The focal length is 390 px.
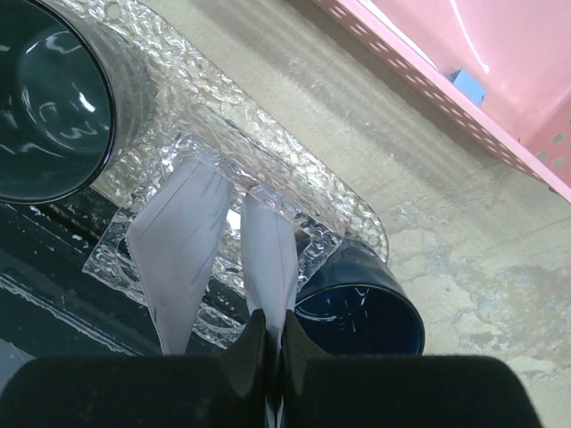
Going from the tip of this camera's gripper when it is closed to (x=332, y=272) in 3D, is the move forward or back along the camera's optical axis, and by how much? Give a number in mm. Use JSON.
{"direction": "forward", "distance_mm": 65}

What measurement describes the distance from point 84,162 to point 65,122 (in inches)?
1.78

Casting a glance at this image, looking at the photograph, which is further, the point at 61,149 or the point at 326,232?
the point at 61,149

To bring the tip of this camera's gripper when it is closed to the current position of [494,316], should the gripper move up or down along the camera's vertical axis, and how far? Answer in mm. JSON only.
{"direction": "down", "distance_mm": 49}

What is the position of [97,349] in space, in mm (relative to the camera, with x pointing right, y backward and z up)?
(-150, -304, -109)

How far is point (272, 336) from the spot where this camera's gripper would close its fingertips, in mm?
30

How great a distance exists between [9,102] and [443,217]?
29.4 cm

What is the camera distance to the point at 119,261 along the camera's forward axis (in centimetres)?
19.8

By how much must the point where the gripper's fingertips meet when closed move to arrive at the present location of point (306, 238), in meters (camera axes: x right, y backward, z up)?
(0.015, -0.050, 0.025)

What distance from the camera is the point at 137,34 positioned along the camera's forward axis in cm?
23.6

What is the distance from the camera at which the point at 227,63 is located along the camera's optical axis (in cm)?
24.5

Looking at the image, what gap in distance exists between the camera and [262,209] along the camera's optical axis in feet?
0.612

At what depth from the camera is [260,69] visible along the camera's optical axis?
248mm

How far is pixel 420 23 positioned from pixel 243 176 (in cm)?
15.5

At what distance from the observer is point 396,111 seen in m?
0.263

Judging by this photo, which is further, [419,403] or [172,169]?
[172,169]

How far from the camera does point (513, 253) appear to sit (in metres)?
0.309

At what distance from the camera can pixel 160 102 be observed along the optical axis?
0.250m

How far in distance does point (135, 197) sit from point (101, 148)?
0.078 metres

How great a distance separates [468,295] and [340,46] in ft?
0.727

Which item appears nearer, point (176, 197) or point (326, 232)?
point (176, 197)

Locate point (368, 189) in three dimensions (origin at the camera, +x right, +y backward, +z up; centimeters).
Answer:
(6.0, -28.1, 1.8)

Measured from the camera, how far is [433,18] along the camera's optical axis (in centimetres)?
24.3

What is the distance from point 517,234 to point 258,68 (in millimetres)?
234

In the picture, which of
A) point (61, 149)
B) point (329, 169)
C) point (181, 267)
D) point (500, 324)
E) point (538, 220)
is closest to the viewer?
point (181, 267)

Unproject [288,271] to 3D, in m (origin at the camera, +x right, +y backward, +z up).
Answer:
(0.001, -0.150, -0.022)

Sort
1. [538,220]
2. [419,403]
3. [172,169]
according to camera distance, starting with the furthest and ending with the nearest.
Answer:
1. [538,220]
2. [172,169]
3. [419,403]
